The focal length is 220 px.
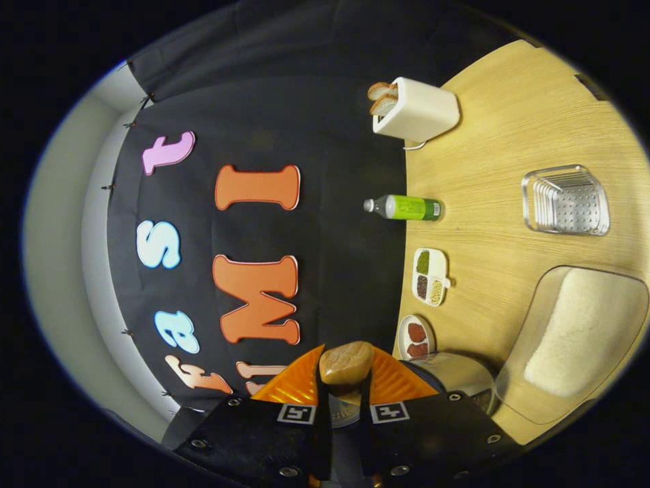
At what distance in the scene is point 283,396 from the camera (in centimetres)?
7.5

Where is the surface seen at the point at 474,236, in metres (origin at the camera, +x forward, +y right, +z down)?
(0.383, 0.320, -0.021)

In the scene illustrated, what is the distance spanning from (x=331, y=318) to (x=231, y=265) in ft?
1.388

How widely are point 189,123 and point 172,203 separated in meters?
0.399

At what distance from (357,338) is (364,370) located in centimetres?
78.4

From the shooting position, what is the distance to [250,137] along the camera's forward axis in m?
0.673

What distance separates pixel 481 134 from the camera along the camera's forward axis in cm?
30.0

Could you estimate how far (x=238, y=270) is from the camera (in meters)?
0.707

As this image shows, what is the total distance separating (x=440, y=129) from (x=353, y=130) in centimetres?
40.3

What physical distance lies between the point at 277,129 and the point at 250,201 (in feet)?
1.049

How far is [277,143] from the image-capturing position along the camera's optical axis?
2.248 ft

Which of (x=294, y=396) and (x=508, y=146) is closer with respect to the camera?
(x=294, y=396)

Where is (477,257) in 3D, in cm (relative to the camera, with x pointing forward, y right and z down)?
(37.3, 32.1, 3.2)

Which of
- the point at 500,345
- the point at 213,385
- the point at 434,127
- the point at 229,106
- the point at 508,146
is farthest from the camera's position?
the point at 213,385

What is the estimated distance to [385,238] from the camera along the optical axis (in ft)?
2.479

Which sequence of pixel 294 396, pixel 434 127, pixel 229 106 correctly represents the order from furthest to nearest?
1. pixel 229 106
2. pixel 434 127
3. pixel 294 396

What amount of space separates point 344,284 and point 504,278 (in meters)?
0.540

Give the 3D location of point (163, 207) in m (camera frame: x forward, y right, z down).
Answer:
(0.662, -0.639, -0.168)

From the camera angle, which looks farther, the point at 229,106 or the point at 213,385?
the point at 213,385

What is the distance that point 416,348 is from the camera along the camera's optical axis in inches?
21.76

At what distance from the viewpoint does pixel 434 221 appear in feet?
1.819

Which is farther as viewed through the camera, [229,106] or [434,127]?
[229,106]

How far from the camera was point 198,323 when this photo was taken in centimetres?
70.8
